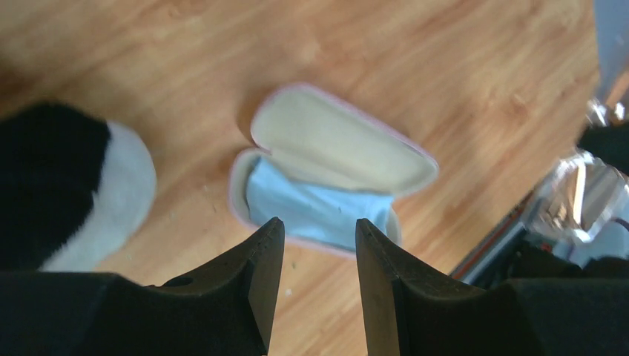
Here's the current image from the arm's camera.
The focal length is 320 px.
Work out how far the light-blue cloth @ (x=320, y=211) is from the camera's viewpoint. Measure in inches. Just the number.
9.9
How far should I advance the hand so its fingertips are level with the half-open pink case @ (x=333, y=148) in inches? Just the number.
4.0
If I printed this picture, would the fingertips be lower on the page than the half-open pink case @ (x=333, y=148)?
yes
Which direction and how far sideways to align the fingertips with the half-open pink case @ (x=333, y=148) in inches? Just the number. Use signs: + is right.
+0.4
